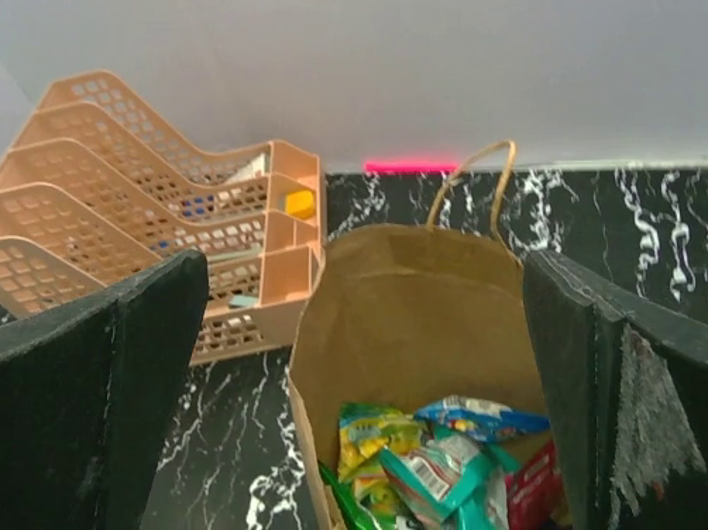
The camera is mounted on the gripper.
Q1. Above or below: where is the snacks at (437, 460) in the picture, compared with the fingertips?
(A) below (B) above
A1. A

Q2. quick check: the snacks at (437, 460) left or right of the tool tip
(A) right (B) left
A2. A

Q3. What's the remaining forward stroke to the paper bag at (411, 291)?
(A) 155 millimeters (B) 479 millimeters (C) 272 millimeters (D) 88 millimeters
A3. A

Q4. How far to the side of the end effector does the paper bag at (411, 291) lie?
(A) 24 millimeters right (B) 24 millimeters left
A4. A

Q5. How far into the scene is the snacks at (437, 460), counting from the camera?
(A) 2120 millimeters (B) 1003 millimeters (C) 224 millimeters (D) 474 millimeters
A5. D

